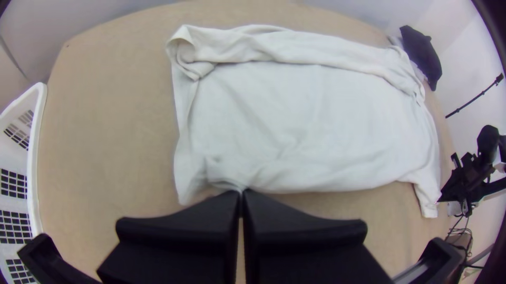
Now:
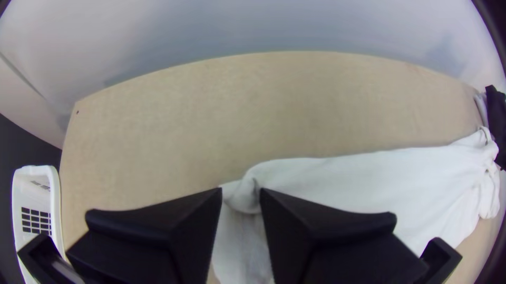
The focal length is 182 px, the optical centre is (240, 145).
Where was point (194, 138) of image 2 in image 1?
[154, 31]
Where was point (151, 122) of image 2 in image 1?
[128, 31]
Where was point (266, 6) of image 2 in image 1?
out of view
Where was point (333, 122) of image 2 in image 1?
[230, 20]
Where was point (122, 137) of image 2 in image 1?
[108, 42]
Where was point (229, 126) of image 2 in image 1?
[173, 25]
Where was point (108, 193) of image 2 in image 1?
[94, 68]
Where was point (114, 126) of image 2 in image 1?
[101, 40]
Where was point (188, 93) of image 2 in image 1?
[151, 18]
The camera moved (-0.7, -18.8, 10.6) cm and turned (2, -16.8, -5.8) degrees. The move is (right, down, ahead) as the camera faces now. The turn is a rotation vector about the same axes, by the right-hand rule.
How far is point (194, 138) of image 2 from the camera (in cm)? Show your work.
Same point in image 1: (154, 31)
Lens distortion: too large to triangulate
Depth by eye ~ 16.9 cm
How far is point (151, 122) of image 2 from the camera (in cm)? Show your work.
Same point in image 1: (128, 31)
Lens distortion: too large to triangulate
Depth by eye ~ 18.1 cm
